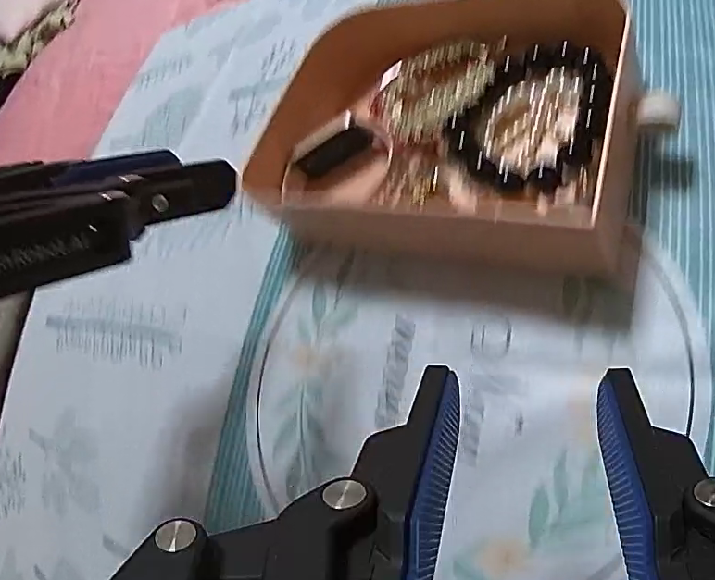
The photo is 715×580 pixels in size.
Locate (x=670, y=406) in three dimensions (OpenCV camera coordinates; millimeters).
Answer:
(109, 44, 177)

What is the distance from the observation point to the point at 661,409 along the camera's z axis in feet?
0.59

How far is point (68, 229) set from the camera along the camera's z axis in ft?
0.45

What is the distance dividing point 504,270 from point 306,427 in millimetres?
114

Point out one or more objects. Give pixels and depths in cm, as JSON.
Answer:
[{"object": "tray", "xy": [465, 234], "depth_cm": 21.6}]

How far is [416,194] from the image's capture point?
271 mm

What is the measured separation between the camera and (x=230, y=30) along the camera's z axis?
1.537 ft

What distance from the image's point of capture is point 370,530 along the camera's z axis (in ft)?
0.27

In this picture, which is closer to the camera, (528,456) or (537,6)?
(528,456)

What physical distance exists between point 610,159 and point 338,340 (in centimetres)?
14.6

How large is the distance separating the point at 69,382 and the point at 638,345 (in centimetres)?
36.9

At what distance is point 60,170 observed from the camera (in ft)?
0.68

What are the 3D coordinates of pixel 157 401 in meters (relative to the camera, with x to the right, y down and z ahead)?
(-0.120, 0.064, 0.315)

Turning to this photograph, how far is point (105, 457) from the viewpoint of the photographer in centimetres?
32.5

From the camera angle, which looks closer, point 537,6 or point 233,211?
point 537,6

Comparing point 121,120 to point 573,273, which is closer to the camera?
point 573,273

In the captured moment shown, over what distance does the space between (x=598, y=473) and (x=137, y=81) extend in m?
0.54

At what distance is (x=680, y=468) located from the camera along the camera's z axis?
78mm
